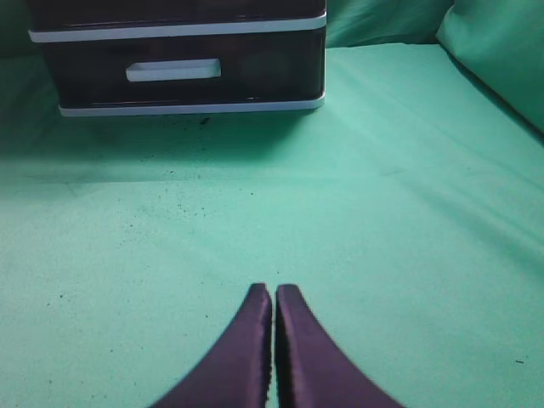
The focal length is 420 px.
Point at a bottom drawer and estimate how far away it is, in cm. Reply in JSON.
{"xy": [183, 71], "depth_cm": 44.8}
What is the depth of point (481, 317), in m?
0.256
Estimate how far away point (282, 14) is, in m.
0.429
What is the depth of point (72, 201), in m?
0.385
